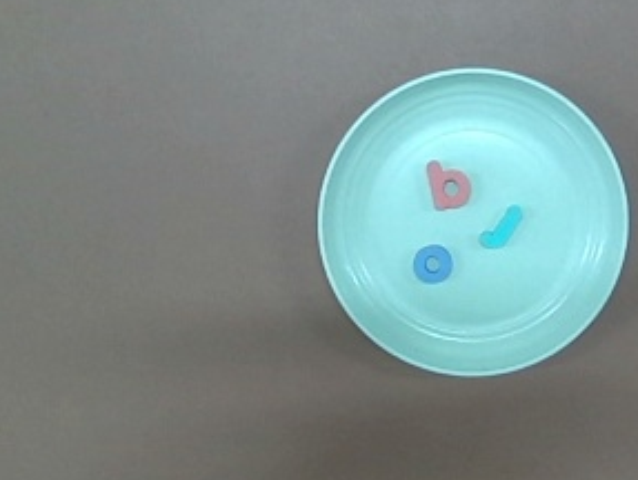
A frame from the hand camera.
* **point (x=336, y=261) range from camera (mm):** 556
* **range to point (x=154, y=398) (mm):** 609
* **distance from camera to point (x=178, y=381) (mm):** 605
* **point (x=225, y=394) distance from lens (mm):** 603
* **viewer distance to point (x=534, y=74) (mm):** 546
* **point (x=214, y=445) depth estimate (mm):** 609
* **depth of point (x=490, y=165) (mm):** 553
